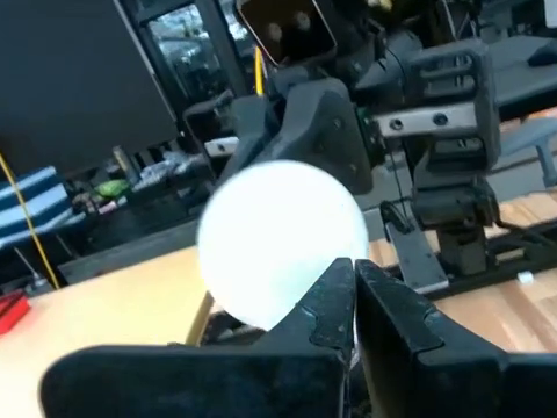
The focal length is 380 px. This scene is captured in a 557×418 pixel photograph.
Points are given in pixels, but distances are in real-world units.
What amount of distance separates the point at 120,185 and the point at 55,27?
175.4 centimetres

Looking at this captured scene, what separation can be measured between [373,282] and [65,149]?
3.617 metres

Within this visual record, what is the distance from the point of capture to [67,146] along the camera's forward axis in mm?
3201

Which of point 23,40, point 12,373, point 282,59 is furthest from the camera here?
point 23,40

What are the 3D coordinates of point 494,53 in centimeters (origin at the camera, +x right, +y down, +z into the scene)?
(57.6, -41.3, 95.1)

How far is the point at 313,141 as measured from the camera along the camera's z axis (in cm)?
17.1

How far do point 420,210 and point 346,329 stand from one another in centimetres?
38.4

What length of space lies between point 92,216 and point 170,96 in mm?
1647

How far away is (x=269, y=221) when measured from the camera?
0.401 feet

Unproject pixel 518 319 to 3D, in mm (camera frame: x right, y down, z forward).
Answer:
(255, 118, 375)

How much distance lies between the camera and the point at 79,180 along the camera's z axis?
330.6cm

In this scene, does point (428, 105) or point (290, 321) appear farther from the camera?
point (428, 105)

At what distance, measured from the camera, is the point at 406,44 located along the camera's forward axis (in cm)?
24.2

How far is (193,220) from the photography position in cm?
311.8

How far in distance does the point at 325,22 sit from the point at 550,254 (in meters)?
0.403

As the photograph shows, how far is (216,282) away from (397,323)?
0.239ft

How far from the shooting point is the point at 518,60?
82.0 cm

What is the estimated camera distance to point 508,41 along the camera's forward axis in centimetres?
102.4

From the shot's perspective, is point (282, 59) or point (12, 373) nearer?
point (282, 59)

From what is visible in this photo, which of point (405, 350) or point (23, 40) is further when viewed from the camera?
point (23, 40)

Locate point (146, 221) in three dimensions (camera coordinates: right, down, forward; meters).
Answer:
(-1.096, 0.103, 3.249)

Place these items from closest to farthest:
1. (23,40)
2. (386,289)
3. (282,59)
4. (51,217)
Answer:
1. (386,289)
2. (282,59)
3. (51,217)
4. (23,40)

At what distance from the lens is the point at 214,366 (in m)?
0.035
